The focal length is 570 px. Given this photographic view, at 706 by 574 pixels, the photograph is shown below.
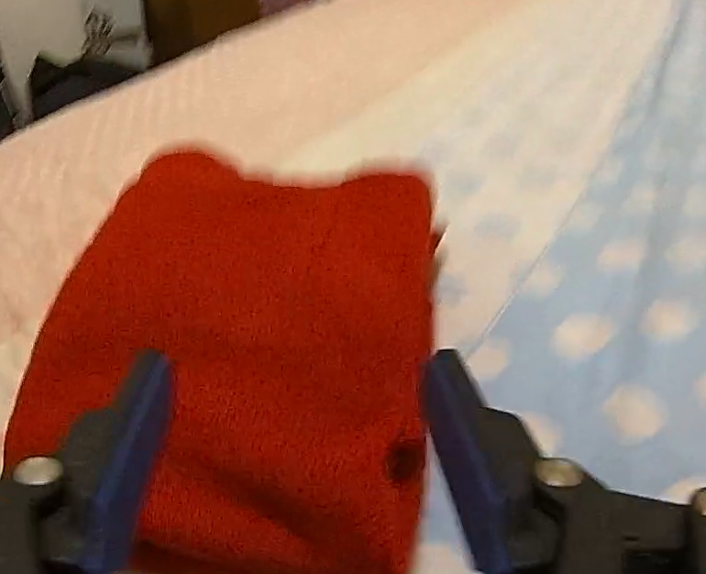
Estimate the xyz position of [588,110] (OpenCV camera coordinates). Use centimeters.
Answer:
(22.8, -16.0, 48.3)

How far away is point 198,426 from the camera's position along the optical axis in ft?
0.656

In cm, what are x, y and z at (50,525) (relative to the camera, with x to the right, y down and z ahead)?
(-4.3, 3.7, 7.0)

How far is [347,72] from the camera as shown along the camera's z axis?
0.594 meters

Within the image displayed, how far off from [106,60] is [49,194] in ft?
4.793

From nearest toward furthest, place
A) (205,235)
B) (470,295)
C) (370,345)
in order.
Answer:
(370,345) < (205,235) < (470,295)

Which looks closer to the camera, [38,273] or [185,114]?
[38,273]

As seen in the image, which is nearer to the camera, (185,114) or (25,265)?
(25,265)

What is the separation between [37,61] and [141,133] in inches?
57.70

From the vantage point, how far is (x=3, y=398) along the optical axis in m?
0.271

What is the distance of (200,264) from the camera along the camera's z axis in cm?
24.7

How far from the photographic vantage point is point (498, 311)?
315mm

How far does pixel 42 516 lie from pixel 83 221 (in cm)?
37.3

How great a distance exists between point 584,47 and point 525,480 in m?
0.647

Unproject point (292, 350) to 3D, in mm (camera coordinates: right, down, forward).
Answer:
(-23, 25, 217)

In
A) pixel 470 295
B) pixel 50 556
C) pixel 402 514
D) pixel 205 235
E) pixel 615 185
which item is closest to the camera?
pixel 50 556

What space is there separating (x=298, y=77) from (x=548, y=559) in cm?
60.4

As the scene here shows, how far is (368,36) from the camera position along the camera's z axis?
2.221 feet

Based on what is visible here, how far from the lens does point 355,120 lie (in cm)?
51.0

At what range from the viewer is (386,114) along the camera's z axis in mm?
513

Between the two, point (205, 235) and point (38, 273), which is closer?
point (205, 235)

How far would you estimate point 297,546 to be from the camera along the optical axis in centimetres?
18.1

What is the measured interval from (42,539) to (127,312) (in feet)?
0.566
